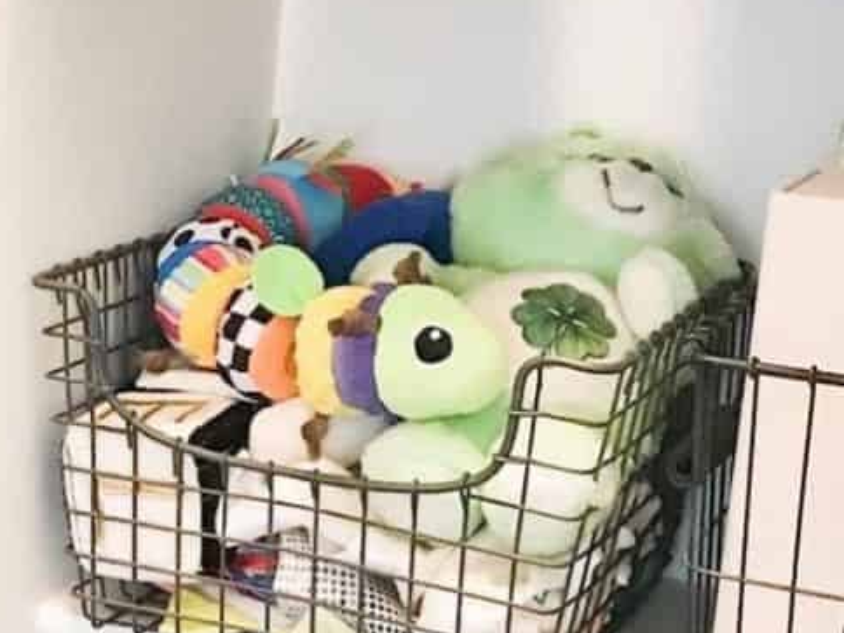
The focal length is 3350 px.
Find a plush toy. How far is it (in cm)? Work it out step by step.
Position in the image: (593, 224)
Opposite edges: (457, 187), (736, 258)
Size in pixels = √((736 − 457)² + (258 − 187)²) = 288 px
Physical size ≈ 18.7 cm
Depth = focal length × physical size ÷ size in pixels = 3350 × 18.7 ÷ 288 = 217.5 cm
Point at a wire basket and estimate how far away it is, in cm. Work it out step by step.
Position in the image: (356, 537)
Opposite edges: (63, 473), (668, 543)
Size in pixels = √((668 − 63)² + (543 − 473)²) = 609 px
Physical size ≈ 37.6 cm
Depth = focal length × physical size ÷ size in pixels = 3350 × 37.6 ÷ 609 = 206.8 cm
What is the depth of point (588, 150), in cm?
223.4
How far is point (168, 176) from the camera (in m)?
2.27
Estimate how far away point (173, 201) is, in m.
2.29
